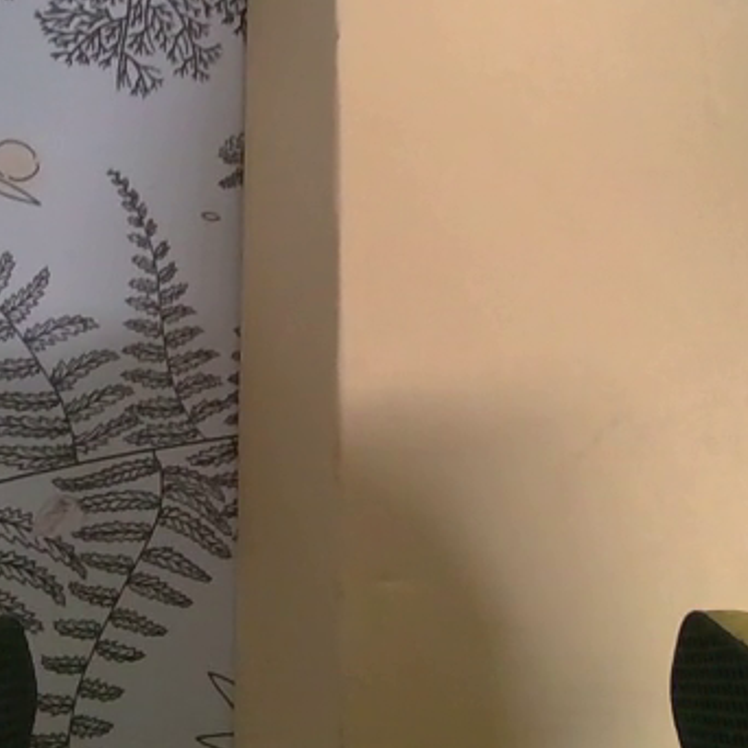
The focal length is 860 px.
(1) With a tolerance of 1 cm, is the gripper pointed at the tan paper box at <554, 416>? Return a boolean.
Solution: false
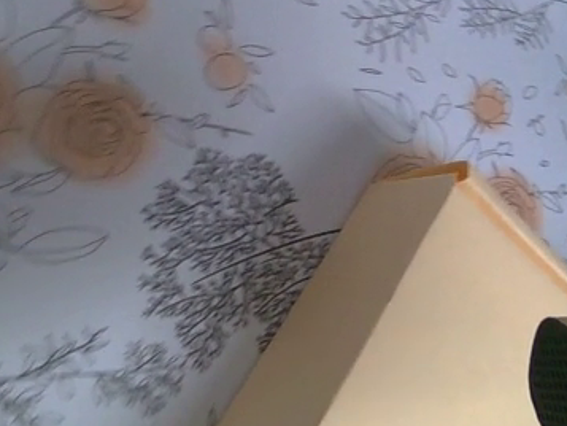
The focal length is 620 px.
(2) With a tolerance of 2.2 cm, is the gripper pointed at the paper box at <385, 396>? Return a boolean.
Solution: false
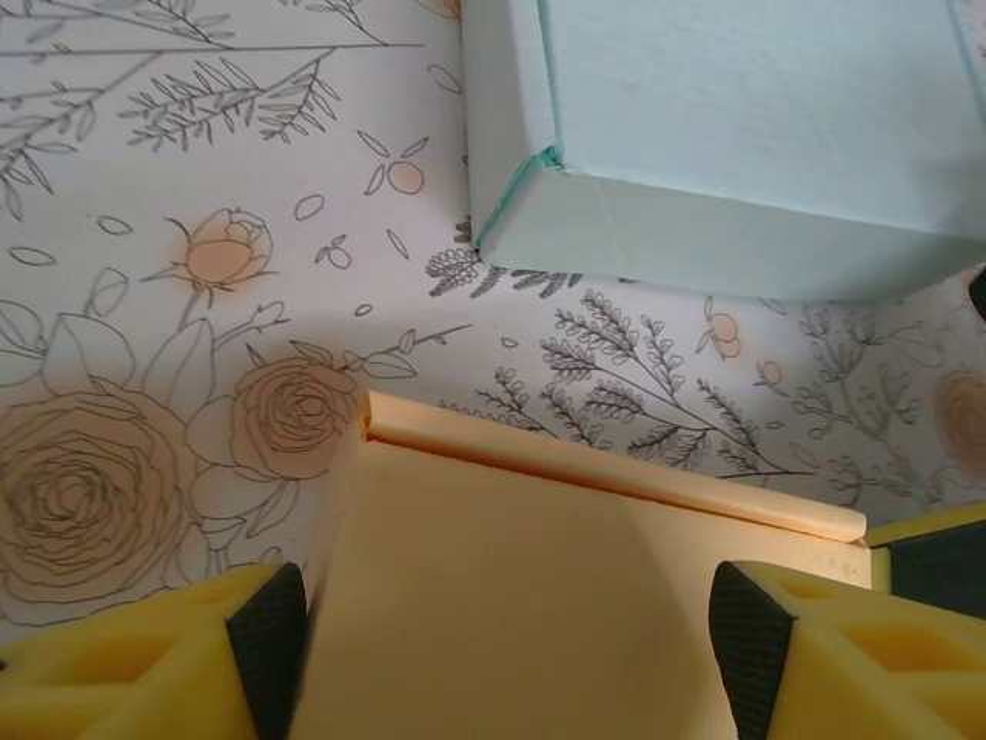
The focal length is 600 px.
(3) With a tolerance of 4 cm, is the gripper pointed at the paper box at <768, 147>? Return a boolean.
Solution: false
